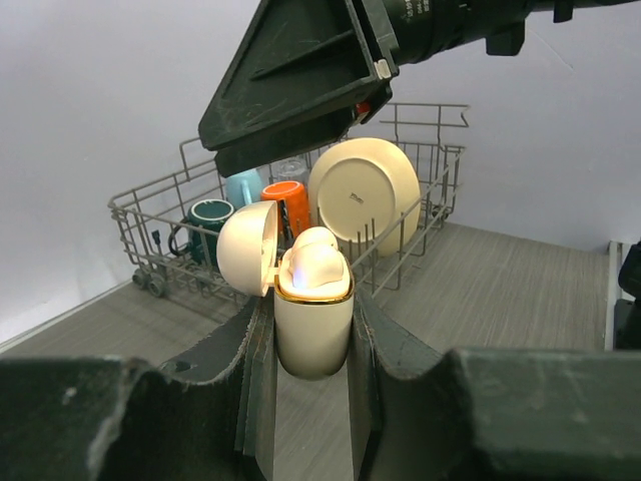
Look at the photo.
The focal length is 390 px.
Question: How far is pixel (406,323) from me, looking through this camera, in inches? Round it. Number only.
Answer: 22

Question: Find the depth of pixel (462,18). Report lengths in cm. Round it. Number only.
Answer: 21

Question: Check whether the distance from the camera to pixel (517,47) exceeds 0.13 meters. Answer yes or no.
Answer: Yes.

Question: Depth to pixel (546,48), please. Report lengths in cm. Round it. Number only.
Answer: 66

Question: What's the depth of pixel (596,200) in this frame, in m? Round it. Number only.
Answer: 0.72

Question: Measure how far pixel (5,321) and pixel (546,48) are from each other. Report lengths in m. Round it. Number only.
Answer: 0.97

